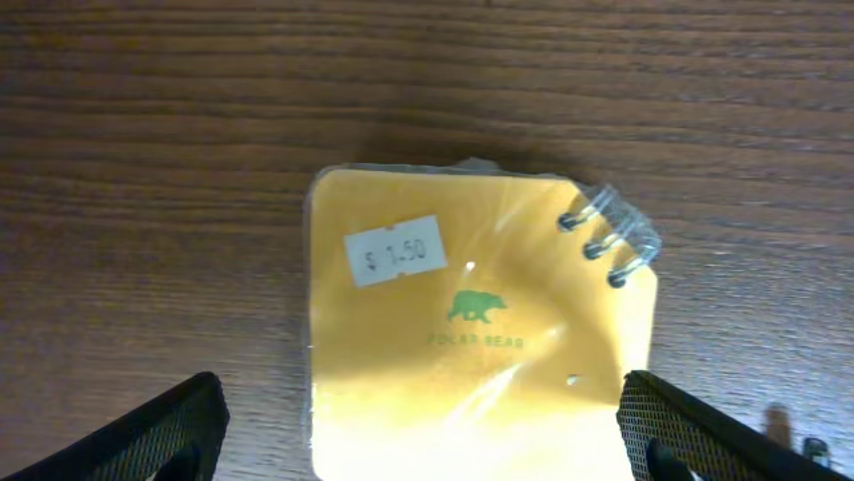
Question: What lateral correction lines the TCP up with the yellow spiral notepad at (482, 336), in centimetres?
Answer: right by 1.3 centimetres

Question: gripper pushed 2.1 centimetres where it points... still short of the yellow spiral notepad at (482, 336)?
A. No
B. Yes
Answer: A

